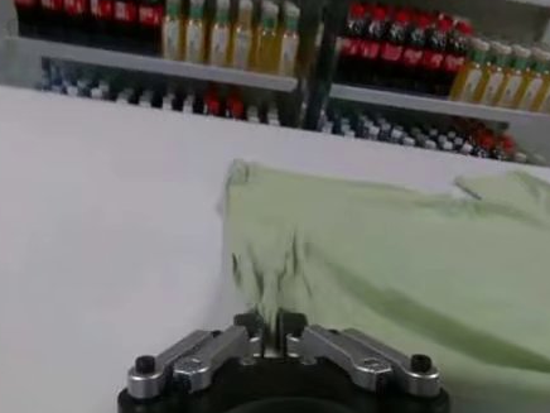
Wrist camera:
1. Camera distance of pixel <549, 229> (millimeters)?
516 millimeters, roughly.
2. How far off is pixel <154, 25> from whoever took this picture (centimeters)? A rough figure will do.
124 centimeters from the camera.
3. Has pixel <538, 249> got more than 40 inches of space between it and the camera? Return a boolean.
false
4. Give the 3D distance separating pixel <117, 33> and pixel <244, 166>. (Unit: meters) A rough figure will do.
0.98 meters
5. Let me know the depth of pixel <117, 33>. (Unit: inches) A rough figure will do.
49 inches from the camera.
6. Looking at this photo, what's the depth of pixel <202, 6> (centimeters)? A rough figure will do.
125 centimeters, roughly.
